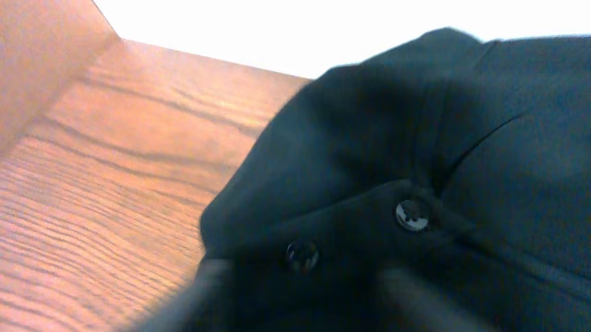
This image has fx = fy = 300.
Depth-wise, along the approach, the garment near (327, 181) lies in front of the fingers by 0.04 m.
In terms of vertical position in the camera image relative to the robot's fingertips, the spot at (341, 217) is further up.
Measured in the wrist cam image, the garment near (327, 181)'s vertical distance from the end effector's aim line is 0.01 m up.
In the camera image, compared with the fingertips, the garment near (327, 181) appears higher.
